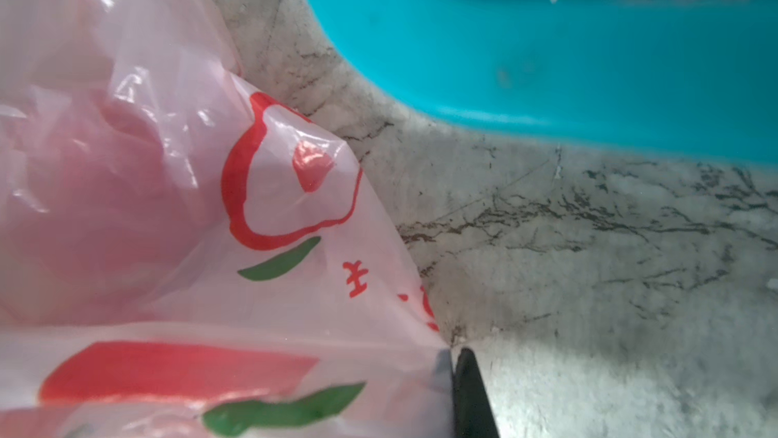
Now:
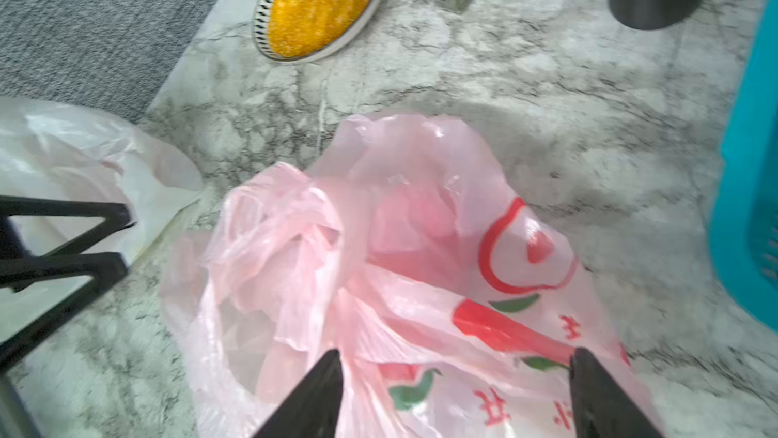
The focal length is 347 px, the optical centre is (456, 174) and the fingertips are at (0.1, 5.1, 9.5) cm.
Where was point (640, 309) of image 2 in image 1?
[462, 158]
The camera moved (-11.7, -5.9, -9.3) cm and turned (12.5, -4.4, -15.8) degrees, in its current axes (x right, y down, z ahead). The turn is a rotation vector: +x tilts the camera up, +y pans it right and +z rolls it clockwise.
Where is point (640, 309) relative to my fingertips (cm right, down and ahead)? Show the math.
Match in image 1: (462, 158)
Lens distortion: small
With the camera's turn undone = (462, 158) rotated by (-12.5, 4.4, 15.8) degrees = (482, 240)
Parallax in x = 482 - 640 = -158 px
Pixels from centre = 482 - 456 = 26 px
Depth = (focal length * move right - pixels from centre * move ahead) / parallax = (347 * (-11.7) - 26 * (-9.3)) / (-158) = (-4059.9 - (-241.8)) / (-158) = -3818.1 / (-158) = 24.2 cm
Right of the camera ≈ 12.9 cm
Down from the camera ≈ 8.8 cm
From the fingertips = (right, down, depth) - fingertips = (12.9, 8.8, 24.2) - (0.1, 5.1, 9.5) = (12.8, 3.7, 14.7) cm
Between the fingers? no
